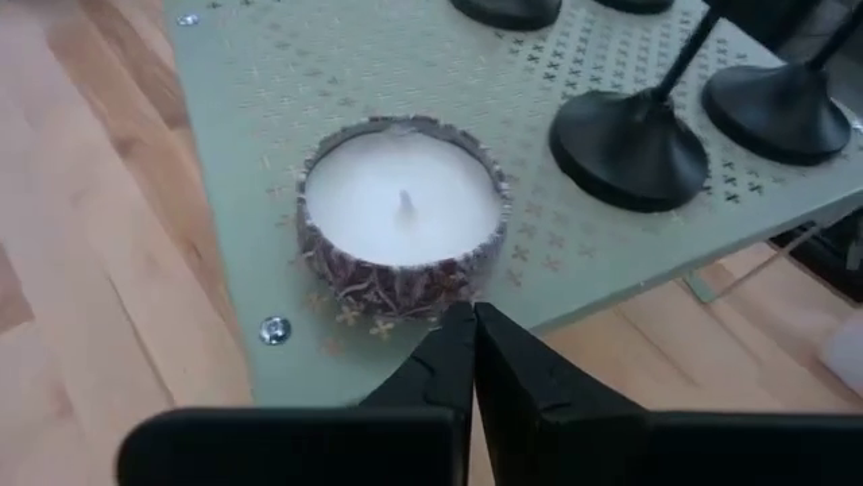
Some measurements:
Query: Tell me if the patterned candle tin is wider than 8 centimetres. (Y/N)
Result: N
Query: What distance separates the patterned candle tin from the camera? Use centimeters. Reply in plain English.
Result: The image puts the patterned candle tin at a depth of 11.9 centimetres.
